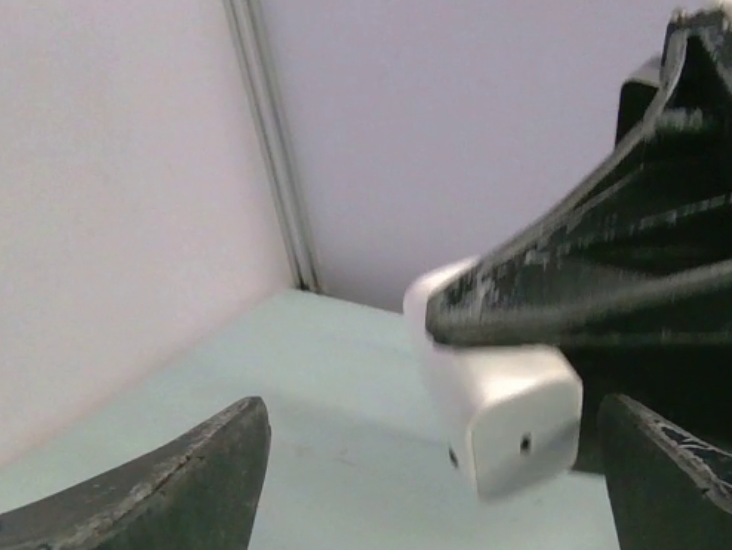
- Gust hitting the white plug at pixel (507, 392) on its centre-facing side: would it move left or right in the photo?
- right
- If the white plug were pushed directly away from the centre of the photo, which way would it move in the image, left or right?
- right
